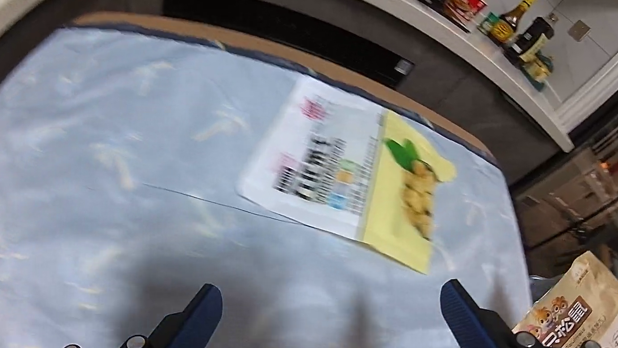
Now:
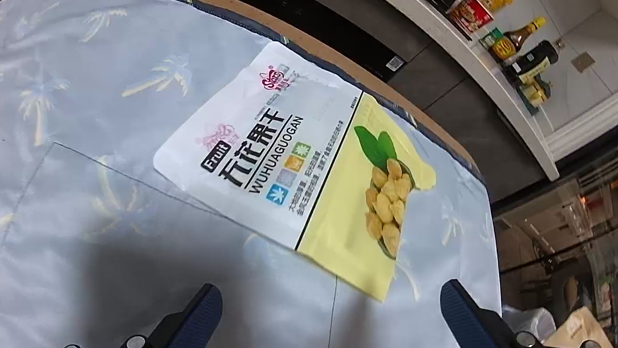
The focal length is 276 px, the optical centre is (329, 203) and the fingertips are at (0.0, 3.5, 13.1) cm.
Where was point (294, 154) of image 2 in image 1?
[344, 169]
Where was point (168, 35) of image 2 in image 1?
[214, 82]
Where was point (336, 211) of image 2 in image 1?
[380, 208]
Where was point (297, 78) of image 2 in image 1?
[331, 106]
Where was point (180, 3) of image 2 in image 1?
[212, 49]
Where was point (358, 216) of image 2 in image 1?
[397, 210]
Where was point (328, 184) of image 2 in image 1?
[372, 189]
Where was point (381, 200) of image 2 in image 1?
[413, 195]
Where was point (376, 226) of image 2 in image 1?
[412, 216]
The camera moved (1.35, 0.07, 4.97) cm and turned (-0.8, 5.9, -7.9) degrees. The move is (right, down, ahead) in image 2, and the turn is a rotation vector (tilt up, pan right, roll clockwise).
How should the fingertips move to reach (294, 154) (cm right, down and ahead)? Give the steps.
In image 1: (344, 169)
Lens distortion: small
With the camera's turn undone = (344, 169) rotated by (0.8, -5.9, 7.9) degrees = (320, 166)
Disparity in x = 320 - 294 = 26 px
Pixels from centre = 320 - 329 = -9 px
Depth = (focal length * move right - pixels from centre * move ahead) / disparity = (276 * 1.35 - (-9) * 4.97) / 26 = (372.6 - (-44.73)) / 26 = 417.33 / 26 = 16.1 cm
Right of the camera = (x - centre x) * depth / focal length = (294 - 329) * 16.1 / 276 = -2.0 cm
Down from the camera = (y - centre y) * depth / focal length = (154 - 203) * 16.1 / 276 = -2.9 cm
From the fingertips = (right, down, depth) - fingertips = (-2.0, -2.9, 16.1) - (0.0, 3.5, 13.1) = (-2.0, -6.4, 3.0) cm
Is that point where the fingertips would close? no
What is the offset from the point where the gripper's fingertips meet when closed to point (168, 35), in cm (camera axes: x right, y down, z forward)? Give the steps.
In image 1: (214, 82)
Lens distortion: too large to triangulate
Estimated depth: about 15.5 cm
Right of the camera: about -12.3 cm
Down from the camera: about -12.9 cm
From the fingertips = (right, down, depth) - fingertips = (-12.3, -12.9, 15.5) - (0.0, 3.5, 13.1) = (-12.3, -16.4, 2.4) cm
Is that point where the fingertips would close? no
